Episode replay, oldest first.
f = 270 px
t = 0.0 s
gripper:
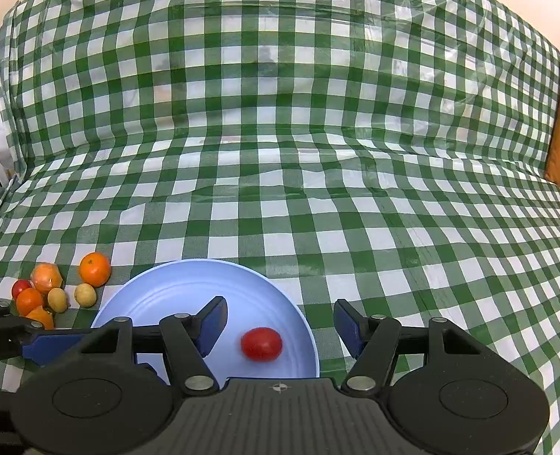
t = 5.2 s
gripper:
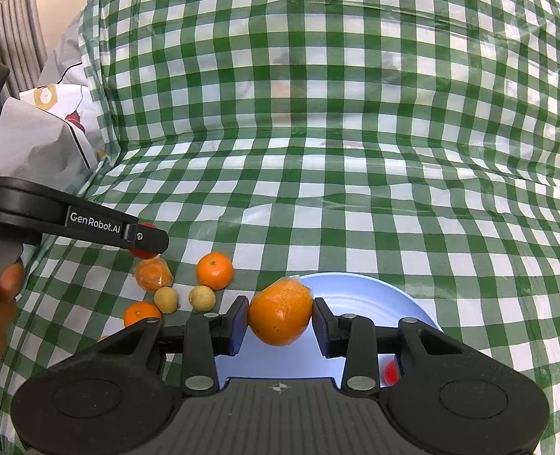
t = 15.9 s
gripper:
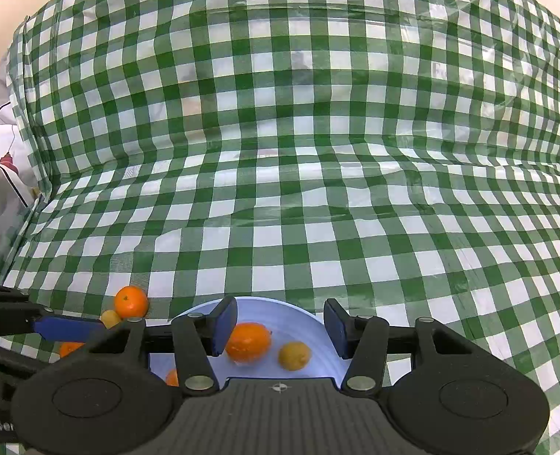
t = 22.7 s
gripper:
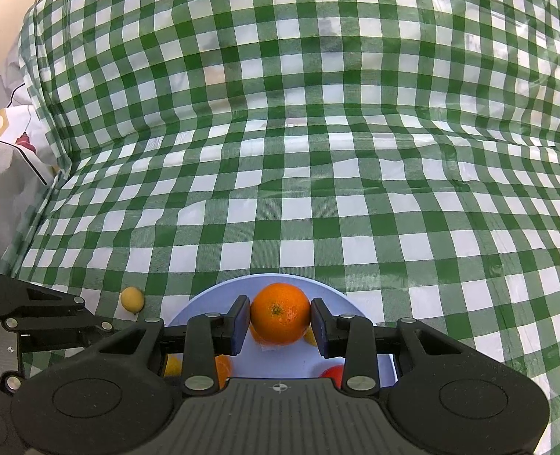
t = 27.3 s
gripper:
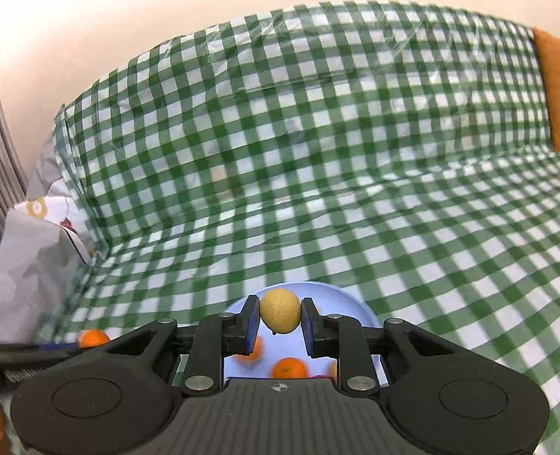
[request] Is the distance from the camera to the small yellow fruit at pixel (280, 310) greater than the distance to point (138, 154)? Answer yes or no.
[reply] no
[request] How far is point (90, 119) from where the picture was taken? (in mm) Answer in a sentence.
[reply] Seen from the camera, point (90, 119) lies at a depth of 519 mm.
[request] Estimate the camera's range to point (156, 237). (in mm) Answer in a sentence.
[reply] The camera is separated from point (156, 237) by 590 mm.
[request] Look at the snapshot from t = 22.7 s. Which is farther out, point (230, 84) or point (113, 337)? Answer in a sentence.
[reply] Between point (230, 84) and point (113, 337), the more distant from the lens is point (230, 84).
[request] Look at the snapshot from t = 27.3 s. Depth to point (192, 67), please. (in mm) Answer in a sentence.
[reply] Along the camera's viewing axis, point (192, 67) is 501 mm out.
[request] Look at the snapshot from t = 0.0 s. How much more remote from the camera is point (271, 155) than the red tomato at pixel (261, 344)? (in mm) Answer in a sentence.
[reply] Depth-wise, point (271, 155) exceeds the red tomato at pixel (261, 344) by 211 mm.
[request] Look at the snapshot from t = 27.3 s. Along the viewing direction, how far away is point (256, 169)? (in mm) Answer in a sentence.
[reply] Point (256, 169) sits 582 mm from the camera.
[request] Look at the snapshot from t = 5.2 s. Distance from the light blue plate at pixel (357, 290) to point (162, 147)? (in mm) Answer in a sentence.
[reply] The straight-line distance between point (162, 147) and the light blue plate at pixel (357, 290) is 440 mm.
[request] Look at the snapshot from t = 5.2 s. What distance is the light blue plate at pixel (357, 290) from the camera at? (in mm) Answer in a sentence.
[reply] From where the picture was taken, the light blue plate at pixel (357, 290) is about 235 mm away.
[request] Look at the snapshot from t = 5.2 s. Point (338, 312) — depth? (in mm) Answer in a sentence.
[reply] By my estimate, point (338, 312) is 232 mm from the camera.
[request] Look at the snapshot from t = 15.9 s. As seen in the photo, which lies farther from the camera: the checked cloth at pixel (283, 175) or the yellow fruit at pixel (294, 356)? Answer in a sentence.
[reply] Between the yellow fruit at pixel (294, 356) and the checked cloth at pixel (283, 175), the one that lies farther from the camera is the checked cloth.
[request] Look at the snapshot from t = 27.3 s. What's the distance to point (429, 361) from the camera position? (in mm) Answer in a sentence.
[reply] Point (429, 361) sits 58 mm from the camera.
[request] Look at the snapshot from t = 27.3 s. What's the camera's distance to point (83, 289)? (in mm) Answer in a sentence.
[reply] Point (83, 289) appears at a camera distance of 465 mm.
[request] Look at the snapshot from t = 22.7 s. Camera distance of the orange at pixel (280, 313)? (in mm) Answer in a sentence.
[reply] The range from the camera to the orange at pixel (280, 313) is 128 mm.
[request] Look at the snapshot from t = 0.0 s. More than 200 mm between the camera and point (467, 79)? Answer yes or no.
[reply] yes
